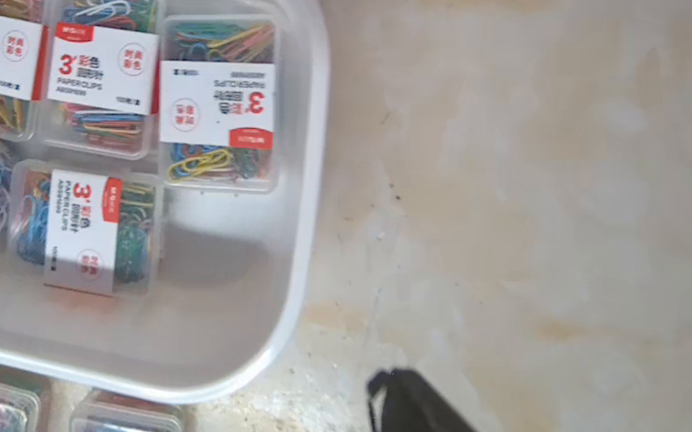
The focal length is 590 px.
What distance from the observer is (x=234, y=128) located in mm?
240

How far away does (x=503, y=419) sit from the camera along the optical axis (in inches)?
11.79

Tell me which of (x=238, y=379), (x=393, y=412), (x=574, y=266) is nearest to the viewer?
(x=393, y=412)

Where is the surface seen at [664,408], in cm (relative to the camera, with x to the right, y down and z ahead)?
(11.7, 6.6, 30.2)

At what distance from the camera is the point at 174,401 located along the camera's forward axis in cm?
21.7

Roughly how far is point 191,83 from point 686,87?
0.641ft

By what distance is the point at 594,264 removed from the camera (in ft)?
0.951

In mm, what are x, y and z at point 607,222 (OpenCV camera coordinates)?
(99, -2, 287)

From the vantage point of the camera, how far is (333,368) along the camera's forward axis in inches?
11.47

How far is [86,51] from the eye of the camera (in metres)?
0.228

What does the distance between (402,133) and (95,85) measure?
0.442 ft

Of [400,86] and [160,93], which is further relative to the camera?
[400,86]

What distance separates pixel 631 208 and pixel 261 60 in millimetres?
157

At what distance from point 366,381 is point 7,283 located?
16.4 centimetres

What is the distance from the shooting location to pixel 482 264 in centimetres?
28.7

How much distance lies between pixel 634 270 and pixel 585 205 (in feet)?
0.097

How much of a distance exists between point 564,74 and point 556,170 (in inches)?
1.45

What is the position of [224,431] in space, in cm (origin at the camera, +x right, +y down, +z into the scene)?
(-5.9, 9.2, 29.3)

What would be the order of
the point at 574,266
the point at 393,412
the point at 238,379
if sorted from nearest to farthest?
the point at 393,412
the point at 238,379
the point at 574,266

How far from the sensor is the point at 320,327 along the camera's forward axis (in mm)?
287

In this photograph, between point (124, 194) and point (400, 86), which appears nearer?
point (124, 194)

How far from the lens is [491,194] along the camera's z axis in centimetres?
28.2
